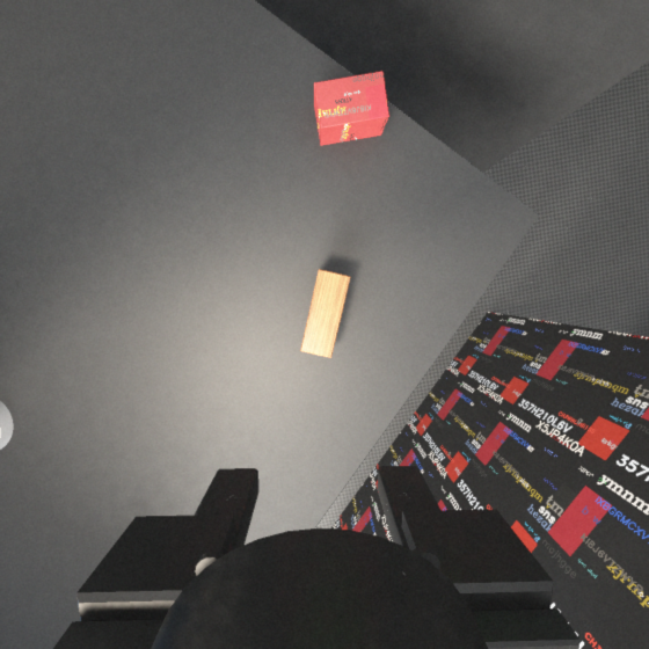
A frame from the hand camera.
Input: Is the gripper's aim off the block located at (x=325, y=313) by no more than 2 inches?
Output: yes
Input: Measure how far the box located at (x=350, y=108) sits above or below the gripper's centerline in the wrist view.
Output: up 10.0 inches
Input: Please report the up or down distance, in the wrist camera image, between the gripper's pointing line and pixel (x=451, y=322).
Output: up 0.4 inches
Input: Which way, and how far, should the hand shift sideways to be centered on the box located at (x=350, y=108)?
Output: right 1.5 inches
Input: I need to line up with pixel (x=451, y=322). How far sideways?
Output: right 7.1 inches
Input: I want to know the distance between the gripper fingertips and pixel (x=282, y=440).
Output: 14.0 inches
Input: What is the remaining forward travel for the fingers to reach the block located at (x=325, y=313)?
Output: 10.3 inches
